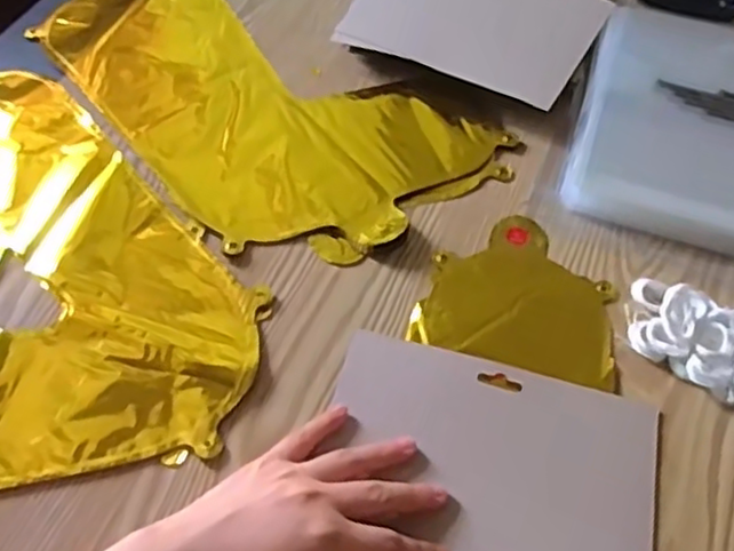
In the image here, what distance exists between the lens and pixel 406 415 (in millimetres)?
481

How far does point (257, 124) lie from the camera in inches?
24.32

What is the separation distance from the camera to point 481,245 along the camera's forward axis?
1.822 ft

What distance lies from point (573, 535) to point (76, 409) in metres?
0.299

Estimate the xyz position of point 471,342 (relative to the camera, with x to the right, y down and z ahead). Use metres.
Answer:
(0.068, 0.042, 0.513)

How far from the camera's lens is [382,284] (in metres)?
0.534

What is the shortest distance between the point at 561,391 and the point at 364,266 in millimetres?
154

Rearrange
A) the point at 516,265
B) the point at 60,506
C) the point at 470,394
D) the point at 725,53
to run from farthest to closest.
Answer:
the point at 725,53
the point at 516,265
the point at 470,394
the point at 60,506

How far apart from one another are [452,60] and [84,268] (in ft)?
1.141

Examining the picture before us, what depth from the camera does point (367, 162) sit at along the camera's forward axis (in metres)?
0.588

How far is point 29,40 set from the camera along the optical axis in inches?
28.23

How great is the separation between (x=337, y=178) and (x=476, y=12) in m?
0.224

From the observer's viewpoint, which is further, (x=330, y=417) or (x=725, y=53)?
(x=725, y=53)

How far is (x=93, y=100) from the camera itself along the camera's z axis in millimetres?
626

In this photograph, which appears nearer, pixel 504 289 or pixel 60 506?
pixel 60 506

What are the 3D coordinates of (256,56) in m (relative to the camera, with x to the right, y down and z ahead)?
(-0.097, -0.192, 0.660)

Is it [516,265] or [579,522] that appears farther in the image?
[516,265]

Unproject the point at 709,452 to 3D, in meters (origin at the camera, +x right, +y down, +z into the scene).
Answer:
(0.203, 0.104, 0.476)

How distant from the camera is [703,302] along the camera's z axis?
0.516 meters

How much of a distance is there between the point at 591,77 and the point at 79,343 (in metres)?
0.444

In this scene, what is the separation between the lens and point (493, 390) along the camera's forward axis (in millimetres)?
491

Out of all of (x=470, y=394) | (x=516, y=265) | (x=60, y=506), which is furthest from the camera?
(x=516, y=265)

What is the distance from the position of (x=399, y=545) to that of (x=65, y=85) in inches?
18.13
